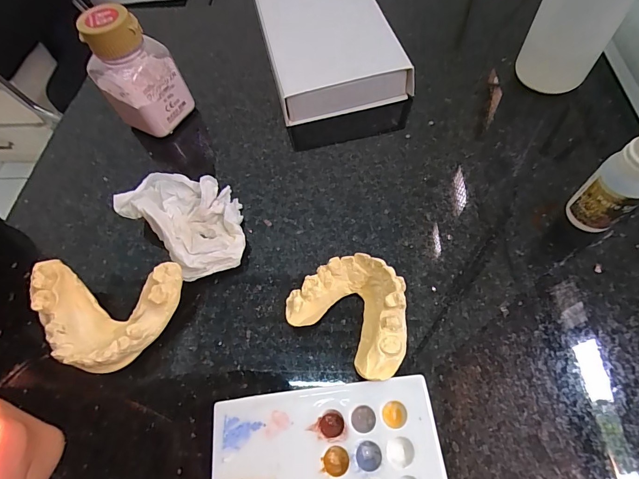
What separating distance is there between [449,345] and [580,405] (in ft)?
0.196

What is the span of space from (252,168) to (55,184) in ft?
0.437

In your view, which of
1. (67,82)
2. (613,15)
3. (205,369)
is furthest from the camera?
(67,82)

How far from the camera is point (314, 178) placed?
0.754 ft

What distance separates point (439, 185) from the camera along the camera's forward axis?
8.50 inches

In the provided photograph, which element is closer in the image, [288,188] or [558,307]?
[558,307]

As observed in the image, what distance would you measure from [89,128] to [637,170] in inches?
13.59

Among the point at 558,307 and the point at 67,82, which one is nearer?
the point at 558,307

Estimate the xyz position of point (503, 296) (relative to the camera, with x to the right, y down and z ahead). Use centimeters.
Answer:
(9.6, 2.9, 17.9)

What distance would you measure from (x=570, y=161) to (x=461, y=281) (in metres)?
0.112

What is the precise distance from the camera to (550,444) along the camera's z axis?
0.481ft

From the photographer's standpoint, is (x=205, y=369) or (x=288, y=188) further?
(x=288, y=188)

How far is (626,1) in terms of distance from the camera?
193 mm

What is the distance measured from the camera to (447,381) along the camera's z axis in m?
0.163

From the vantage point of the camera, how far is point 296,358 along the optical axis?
0.577 ft

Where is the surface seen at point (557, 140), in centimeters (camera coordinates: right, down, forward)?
(15.5, -6.4, 22.3)

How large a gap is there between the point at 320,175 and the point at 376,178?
0.118 feet

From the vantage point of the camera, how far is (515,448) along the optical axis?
0.147 m

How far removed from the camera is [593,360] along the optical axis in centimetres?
16.0

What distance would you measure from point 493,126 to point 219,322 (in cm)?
21.3

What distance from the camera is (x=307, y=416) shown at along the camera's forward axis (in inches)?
6.00

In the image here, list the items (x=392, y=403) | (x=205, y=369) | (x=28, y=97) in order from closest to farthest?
1. (x=392, y=403)
2. (x=205, y=369)
3. (x=28, y=97)

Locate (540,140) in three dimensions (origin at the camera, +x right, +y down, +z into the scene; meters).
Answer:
(0.144, -0.065, 0.224)
